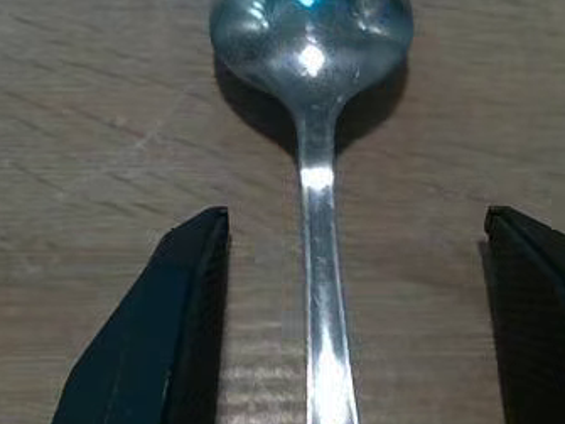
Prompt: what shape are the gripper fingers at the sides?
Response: They're dark, angular wedges that narrow toward the tips.

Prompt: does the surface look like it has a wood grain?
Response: Yes, it has a brownish wood-grain look.

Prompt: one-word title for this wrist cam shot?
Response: Spoon

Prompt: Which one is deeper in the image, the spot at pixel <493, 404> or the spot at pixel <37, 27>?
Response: Comparing how far the spot at pixel <37, 27> and the spot at pixel <493, 404> are from the camera, the farther is the spot at pixel <37, 27>.

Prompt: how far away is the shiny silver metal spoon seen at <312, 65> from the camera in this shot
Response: From the viewpoint of this photo, the shiny silver metal spoon seen at <312, 65> is 11.2cm away.

